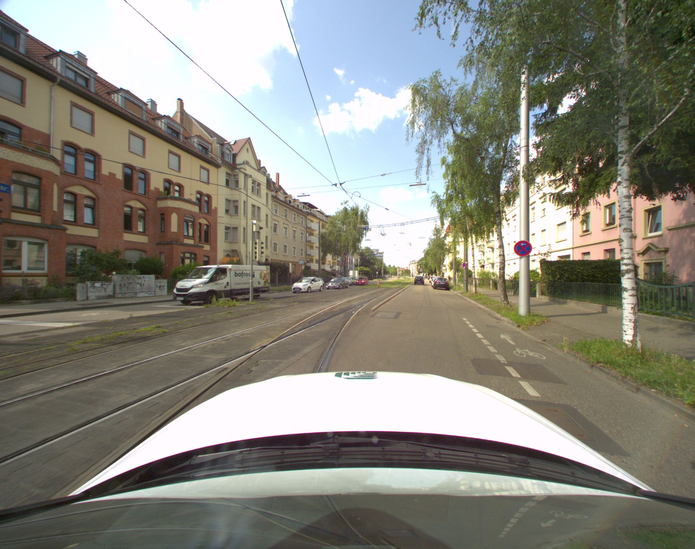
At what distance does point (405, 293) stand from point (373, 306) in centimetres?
1084

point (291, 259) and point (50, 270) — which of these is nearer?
point (50, 270)

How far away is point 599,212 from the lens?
19.9 meters

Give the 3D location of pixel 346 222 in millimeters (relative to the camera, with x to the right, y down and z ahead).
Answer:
(-894, -8276, 42821)

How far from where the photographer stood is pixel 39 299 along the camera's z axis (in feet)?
43.3

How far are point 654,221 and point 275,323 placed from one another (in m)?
23.3

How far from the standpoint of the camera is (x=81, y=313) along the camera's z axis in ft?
36.1

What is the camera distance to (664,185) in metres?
8.23

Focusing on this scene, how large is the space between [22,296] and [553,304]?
25739mm

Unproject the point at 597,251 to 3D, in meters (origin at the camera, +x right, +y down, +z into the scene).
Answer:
(18.94, -1.62, 20.10)

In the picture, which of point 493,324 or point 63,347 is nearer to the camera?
point 63,347

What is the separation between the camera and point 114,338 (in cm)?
603

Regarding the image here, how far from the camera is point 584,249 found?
21764 mm

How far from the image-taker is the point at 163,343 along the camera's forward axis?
566 centimetres

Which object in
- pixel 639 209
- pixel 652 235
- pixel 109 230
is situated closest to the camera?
pixel 652 235

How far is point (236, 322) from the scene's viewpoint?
26.6 feet

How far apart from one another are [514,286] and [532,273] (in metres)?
11.3

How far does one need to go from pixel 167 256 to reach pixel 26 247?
318 inches

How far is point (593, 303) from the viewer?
10932mm

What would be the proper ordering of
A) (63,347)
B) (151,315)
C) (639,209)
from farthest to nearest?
(639,209) → (151,315) → (63,347)

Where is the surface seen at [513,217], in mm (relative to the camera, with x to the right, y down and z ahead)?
(24414, -8293, 39375)

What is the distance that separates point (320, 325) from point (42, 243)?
19840mm

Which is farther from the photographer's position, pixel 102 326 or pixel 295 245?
pixel 295 245
